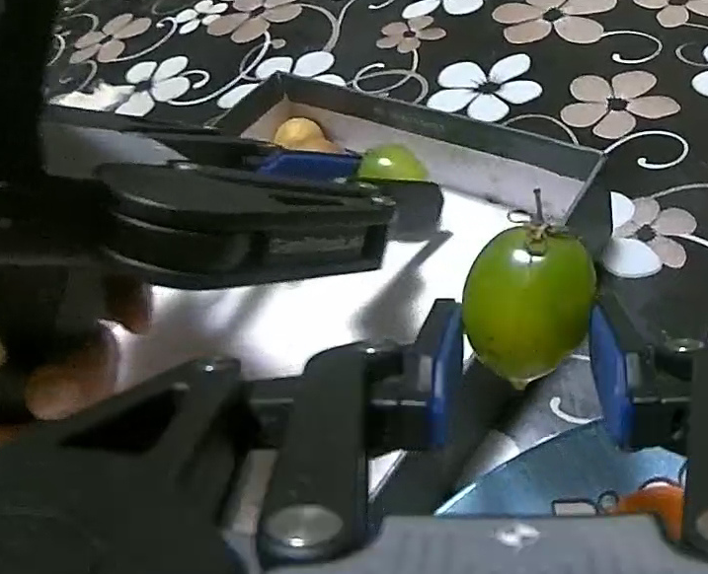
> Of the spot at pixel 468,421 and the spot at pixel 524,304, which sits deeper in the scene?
The spot at pixel 468,421, I'd say.
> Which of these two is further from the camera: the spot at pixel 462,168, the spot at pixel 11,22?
The spot at pixel 462,168, it's more distant.
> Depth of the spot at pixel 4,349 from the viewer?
Around 0.188 meters.
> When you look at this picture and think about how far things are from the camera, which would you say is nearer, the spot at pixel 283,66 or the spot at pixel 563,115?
The spot at pixel 563,115 is the nearer one.
